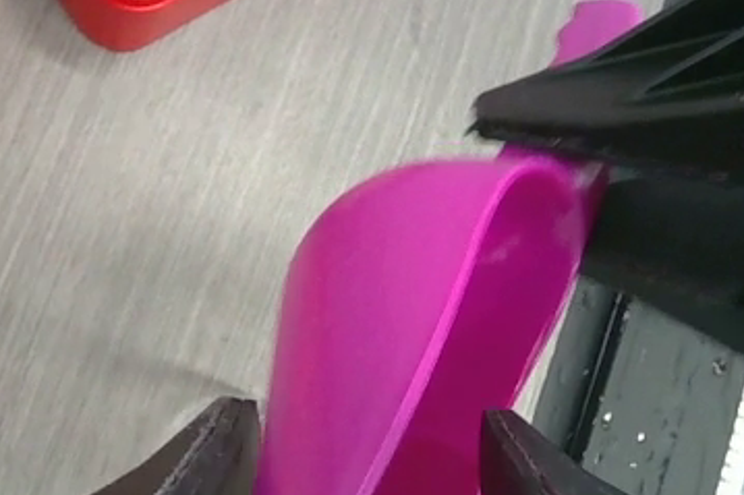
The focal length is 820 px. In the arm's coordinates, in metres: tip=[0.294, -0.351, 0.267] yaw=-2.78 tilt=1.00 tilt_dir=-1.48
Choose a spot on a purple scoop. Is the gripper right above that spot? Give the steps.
Purple scoop: pixel (430, 280)
Going straight down, the gripper lands at: (157, 388)
Gap right in the picture ≈ -0.006 m (as if seen from straight overhead; perspective puts the point's pixel right of the landing spot)
Gap up in the picture ≈ 0.020 m
Picture right, in the arm's axes = (cos(yaw), sin(yaw)) = (cos(-2.78), sin(-2.78)) = (-0.935, -0.354)
Picture up, in the arm's axes = (-sin(yaw), cos(yaw)) = (0.354, -0.935)
Move = gap right · picture right + gap up · picture up = -0.006 · (-0.935, -0.354) + 0.020 · (0.354, -0.935) = (0.013, -0.017) m
Goal = tip + move = (0.294, -0.351) + (0.013, -0.017) = (0.307, -0.368) m
Length of the move = √(0.013² + (-0.017)²) = 0.021 m
Lined up (within 0.02 m)? 0.021 ≥ 0.02, so no
